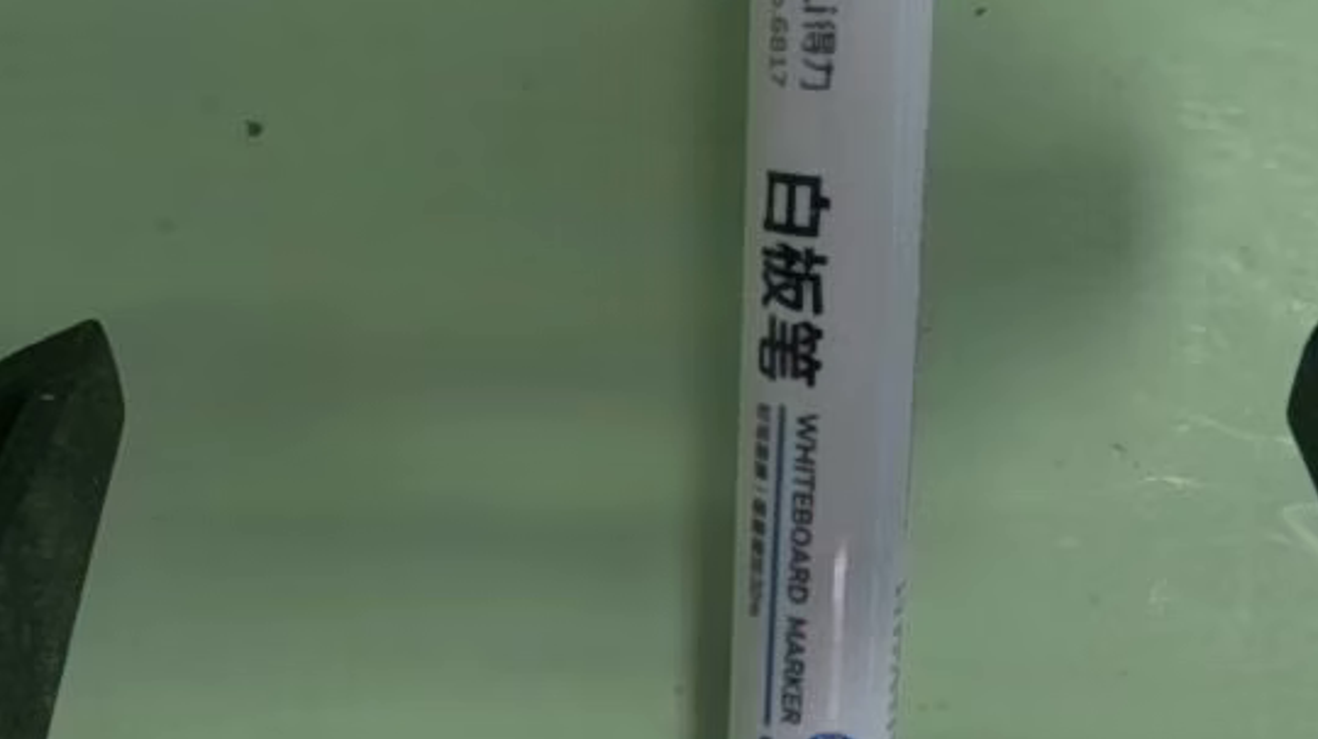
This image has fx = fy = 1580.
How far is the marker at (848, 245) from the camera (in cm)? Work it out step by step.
Real size ≈ 1.5 cm
Opposite edges: (746, 243), (920, 247)
Size in the image = √((920 - 746)² + (247 - 243)²) = 174 px
Depth = focal length · real size / size in the image = 1580 · 1.5 / 174 = 13.6 cm
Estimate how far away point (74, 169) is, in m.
0.15
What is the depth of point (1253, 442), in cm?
15.5
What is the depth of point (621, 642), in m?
0.17
